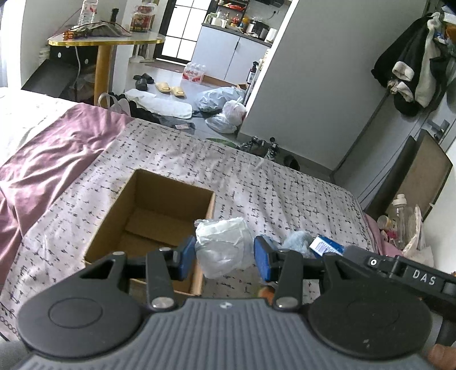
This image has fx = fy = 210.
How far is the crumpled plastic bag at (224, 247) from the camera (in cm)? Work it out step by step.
Real span ≈ 3.7 cm
Edges: (222, 220), (227, 274)
Apparent span = √((227 - 222)² + (274 - 220)²) = 54 px
Depth = focal length × real span / apparent span = 210 × 3.7 / 54 = 14.4 cm
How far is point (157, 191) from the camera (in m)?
0.37
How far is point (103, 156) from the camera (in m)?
0.47
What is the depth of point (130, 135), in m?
0.55
